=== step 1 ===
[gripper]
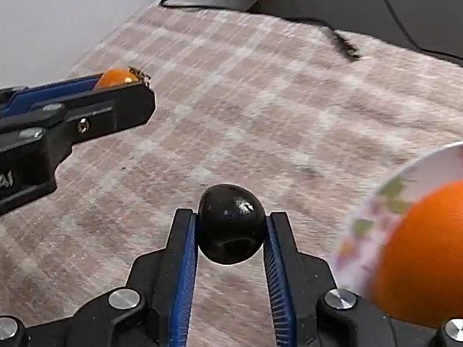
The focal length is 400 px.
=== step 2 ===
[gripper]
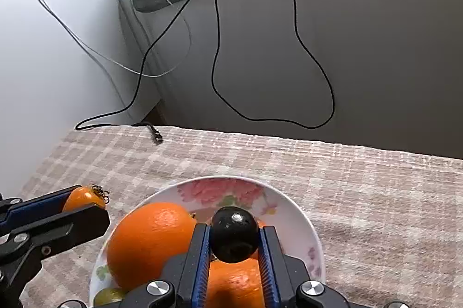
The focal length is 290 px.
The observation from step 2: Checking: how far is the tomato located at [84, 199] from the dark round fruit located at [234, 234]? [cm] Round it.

I get 8 cm.

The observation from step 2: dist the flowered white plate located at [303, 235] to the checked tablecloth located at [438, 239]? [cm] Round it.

They're about 12 cm apart.

